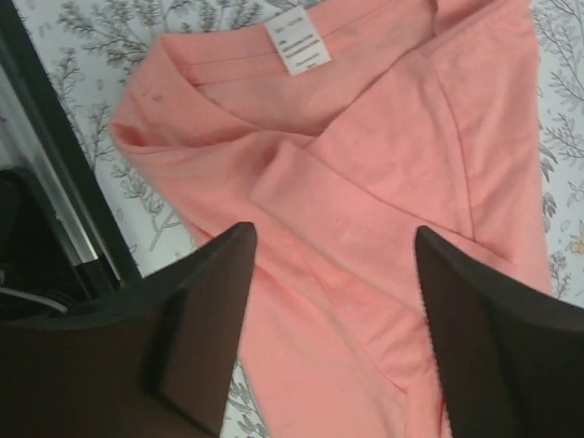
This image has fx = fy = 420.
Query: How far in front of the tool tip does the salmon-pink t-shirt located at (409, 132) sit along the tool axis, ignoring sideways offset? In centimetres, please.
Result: approx. 11.4 centimetres
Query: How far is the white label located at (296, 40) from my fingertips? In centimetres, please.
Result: approx. 13.4 centimetres
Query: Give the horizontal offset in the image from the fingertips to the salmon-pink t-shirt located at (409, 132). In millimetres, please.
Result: right: 48 millimetres
